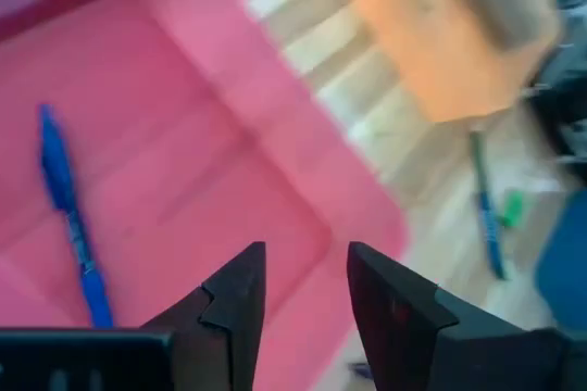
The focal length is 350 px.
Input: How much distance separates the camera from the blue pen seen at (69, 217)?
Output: 20 cm.
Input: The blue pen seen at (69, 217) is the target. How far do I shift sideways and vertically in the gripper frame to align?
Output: Left 13 cm; down 2 cm.
